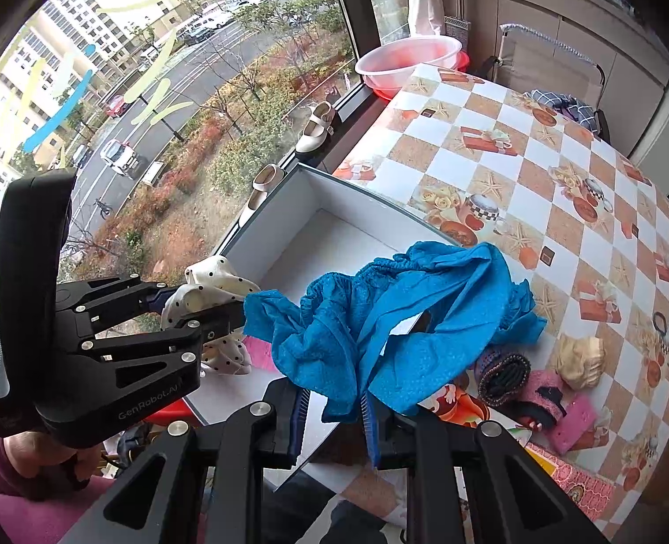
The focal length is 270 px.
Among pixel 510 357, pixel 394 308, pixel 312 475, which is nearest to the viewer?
pixel 394 308

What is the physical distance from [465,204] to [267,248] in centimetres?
27.1

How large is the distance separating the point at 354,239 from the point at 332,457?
27.5 centimetres

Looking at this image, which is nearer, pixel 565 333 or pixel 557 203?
pixel 565 333

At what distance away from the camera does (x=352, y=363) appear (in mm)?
89

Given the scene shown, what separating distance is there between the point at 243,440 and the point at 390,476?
27.7 centimetres

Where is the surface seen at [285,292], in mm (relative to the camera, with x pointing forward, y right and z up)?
(352, -63, -26)

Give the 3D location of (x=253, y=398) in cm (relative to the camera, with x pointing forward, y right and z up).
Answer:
(31.0, -10.4, -16.1)

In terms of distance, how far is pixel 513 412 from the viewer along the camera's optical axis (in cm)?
22.0

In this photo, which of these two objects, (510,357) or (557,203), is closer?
(510,357)

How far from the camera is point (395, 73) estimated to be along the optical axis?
64.8 cm

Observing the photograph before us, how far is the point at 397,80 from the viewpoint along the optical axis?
686 mm

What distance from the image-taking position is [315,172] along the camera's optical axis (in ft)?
0.95

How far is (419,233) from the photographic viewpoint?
0.26 m

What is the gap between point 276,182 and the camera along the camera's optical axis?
0.81m

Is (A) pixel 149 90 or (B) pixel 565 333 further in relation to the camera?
(A) pixel 149 90

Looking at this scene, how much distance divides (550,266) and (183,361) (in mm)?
396

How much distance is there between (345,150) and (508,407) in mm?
1065

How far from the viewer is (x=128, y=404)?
0.08 meters

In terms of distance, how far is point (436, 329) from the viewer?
84 millimetres

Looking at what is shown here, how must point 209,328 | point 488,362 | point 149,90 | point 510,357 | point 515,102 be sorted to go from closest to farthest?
1. point 209,328
2. point 510,357
3. point 488,362
4. point 515,102
5. point 149,90

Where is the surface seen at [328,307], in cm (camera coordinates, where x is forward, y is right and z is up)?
(10.0, -0.2, -1.3)

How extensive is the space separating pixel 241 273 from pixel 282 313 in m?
0.23
